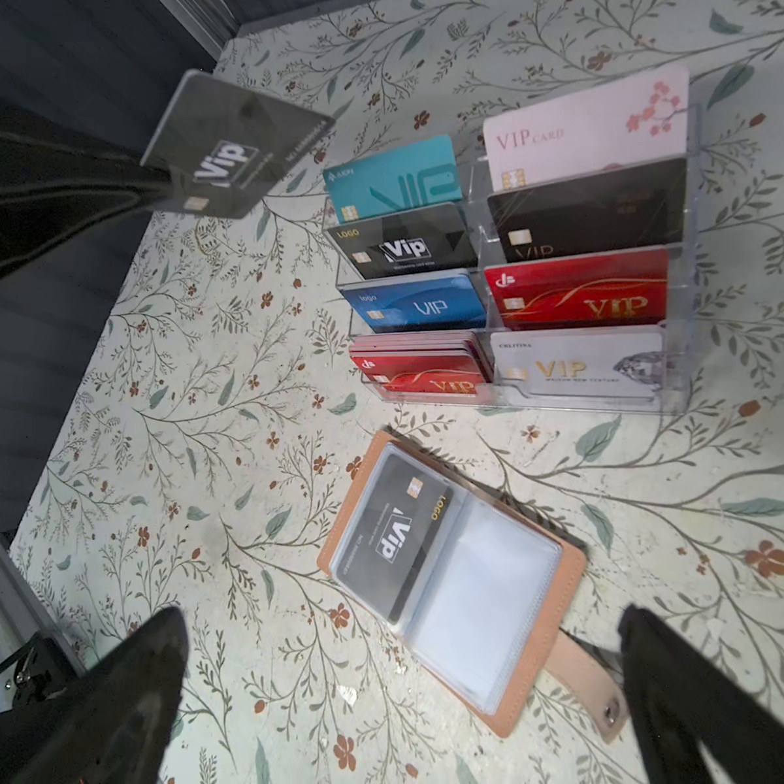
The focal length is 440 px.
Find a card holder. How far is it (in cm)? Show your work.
Location: (571, 562)
Edges: (437, 678), (534, 524)
Apparent size = √((534 - 437)² + (678 - 524)²) = 182 px
True size ≈ 10.1 cm
Distance = focal length · true size / apparent size = 440 · 10.1 / 182 = 24.4 cm
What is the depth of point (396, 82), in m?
0.426
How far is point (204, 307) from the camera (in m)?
0.484
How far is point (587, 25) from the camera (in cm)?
33.6
